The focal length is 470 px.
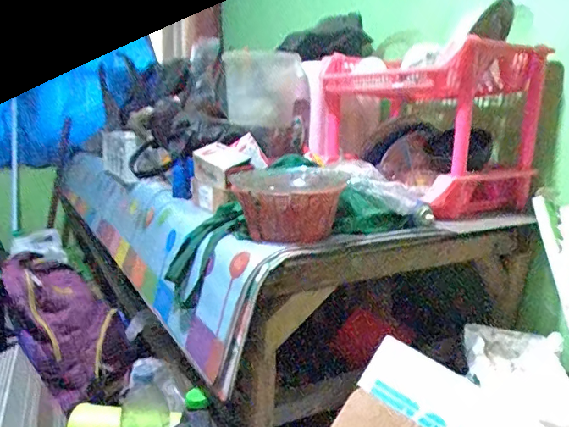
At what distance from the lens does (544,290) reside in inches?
42.58

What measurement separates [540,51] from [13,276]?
1.301 m

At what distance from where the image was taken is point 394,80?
1075mm

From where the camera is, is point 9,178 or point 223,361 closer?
point 223,361

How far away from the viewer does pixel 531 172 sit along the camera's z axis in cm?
102.5

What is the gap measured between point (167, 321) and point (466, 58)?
761mm

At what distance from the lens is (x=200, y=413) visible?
821 mm

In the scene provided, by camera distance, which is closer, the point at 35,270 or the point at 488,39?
the point at 488,39

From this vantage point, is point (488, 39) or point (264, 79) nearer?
point (488, 39)

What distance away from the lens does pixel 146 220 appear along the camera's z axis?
1210 millimetres

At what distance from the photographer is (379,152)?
1139 millimetres

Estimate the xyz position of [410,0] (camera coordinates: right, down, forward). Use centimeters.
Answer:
(31.9, -54.1, 120.0)

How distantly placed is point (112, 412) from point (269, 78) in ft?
2.703

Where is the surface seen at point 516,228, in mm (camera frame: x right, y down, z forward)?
(499, 32, 1013)

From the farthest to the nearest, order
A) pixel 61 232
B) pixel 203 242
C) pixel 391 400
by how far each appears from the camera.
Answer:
pixel 61 232 → pixel 203 242 → pixel 391 400

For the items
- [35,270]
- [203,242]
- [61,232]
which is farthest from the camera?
[61,232]

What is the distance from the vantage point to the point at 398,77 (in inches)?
42.25

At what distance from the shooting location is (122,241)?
4.384 ft

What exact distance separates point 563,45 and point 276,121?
66.4cm

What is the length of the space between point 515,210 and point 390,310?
13.61 inches

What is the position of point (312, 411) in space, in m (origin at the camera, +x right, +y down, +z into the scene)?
(0.056, 0.400, 0.957)

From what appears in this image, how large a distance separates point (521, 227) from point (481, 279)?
0.139 m

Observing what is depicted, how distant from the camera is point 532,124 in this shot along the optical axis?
102.8 cm
